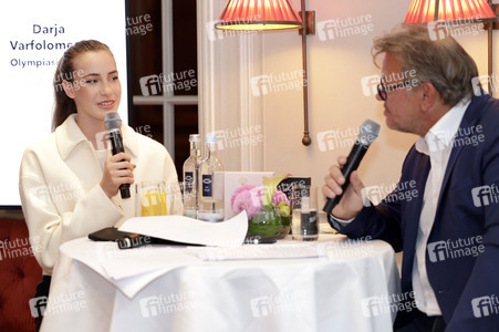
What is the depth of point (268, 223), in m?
4.125
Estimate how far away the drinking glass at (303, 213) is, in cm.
416.4
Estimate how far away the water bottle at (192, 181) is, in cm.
455.9
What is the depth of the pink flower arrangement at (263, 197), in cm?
416.4
